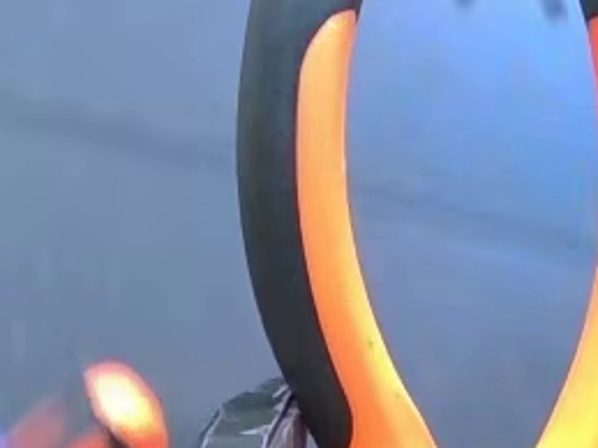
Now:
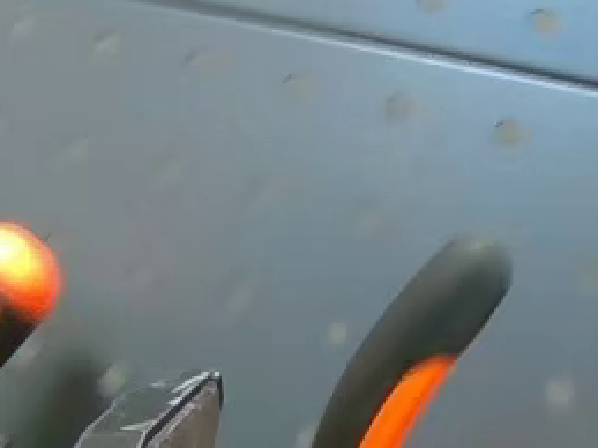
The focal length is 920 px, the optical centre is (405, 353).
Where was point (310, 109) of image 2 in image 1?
[379, 273]
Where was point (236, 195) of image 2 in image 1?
hidden
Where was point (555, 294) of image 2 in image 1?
out of view
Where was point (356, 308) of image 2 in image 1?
out of view
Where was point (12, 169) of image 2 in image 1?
[115, 310]
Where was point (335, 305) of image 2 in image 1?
out of view
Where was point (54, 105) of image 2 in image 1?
[153, 255]
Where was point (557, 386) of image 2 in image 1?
out of view
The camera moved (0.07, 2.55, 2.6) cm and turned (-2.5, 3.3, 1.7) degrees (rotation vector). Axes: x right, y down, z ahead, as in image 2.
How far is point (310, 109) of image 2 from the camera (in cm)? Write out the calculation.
Same point in image 1: (379, 273)
Lens distortion: small
Corrected for the turn = (379, 273) rotated by (2.5, -3.3, -1.7) degrees = (323, 234)
Disparity in y = 234 - 109 = 125 px
Pixels from centre = 234 - 353 = -119 px
Depth = (focal length * move down - pixels from centre * move ahead) / disparity = (920 * 2.55 - (-119) * 2.6) / 125 = (2346 - (-309.4)) / 125 = 2655.4 / 125 = 21.2 cm
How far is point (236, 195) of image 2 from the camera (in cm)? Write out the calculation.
Same point in image 1: hidden, so can't triangulate
Estimated depth ~ 21.7 cm
